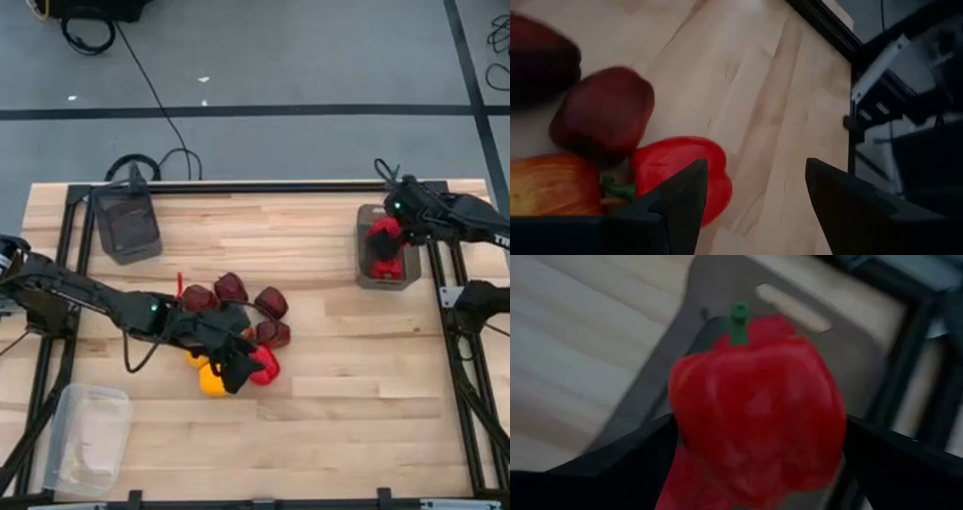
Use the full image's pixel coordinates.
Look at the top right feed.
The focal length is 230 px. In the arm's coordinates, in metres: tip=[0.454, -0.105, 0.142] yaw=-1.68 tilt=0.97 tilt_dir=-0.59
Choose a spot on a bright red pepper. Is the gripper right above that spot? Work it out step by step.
Bright red pepper: at (672, 157)
Where the gripper would land: (667, 207)
Offset right in the picture ≈ -0.024 m (measured parallel to the ground, though from here the point appears right of the landing spot)
Offset up in the picture ≈ 0.023 m
Picture right, in the arm's axes = (cos(yaw), sin(yaw)) = (cos(-1.68), sin(-1.68)) = (-0.109, -0.994)
Picture up, in the arm's axes = (-sin(yaw), cos(yaw)) = (0.994, -0.109)
Move = offset right × picture right + offset up × picture up = -0.024 × (-0.109, -0.994) + 0.023 × (0.994, -0.109) = (0.025, 0.021) m
New position = tip + move = (0.454, -0.105) + (0.025, 0.021) = (0.479, -0.084) m
Length of the move = √(0.025² + 0.021²) = 0.033 m
Lined up (within 0.02 m)? 0.033 ≥ 0.02, so no
